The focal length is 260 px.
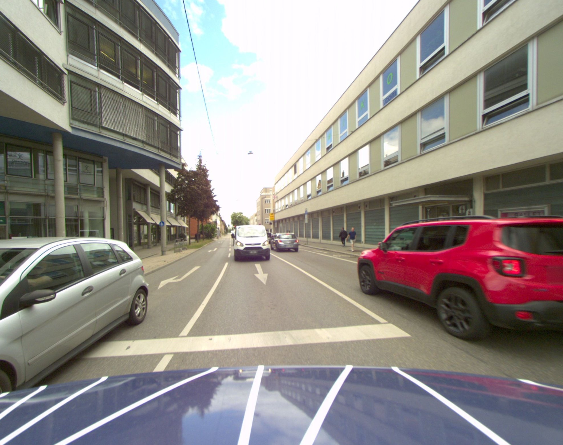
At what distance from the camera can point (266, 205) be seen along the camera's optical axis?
2882 inches

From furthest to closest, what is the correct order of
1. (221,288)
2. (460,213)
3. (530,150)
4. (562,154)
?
(460,213) → (530,150) → (562,154) → (221,288)

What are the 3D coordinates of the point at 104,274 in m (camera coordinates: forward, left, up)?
(4.05, 2.95, -0.86)

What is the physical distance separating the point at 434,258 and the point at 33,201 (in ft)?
61.2

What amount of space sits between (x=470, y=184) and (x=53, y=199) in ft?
71.8

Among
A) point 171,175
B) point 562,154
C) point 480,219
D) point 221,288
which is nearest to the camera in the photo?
point 221,288

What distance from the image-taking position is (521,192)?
10.5 m

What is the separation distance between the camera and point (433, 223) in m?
15.2

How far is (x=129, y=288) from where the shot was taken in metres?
4.22

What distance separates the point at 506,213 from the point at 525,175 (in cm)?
151

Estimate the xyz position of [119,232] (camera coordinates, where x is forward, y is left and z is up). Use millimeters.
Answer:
(24056, 15832, -992)

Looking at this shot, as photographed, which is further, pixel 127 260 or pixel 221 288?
pixel 221 288

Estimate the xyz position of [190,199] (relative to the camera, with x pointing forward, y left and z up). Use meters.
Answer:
(29.67, 10.70, 2.60)

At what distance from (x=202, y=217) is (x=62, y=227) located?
24.8 metres

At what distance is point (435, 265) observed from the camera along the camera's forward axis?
4.15 meters

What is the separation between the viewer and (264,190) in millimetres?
74317

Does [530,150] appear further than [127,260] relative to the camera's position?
Yes

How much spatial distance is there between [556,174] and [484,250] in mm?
9034

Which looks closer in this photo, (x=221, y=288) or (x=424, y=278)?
(x=424, y=278)

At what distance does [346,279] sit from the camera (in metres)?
8.90

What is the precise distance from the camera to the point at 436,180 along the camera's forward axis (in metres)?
13.2

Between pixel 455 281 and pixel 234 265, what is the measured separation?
10.6 meters

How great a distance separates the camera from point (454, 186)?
13.9 meters
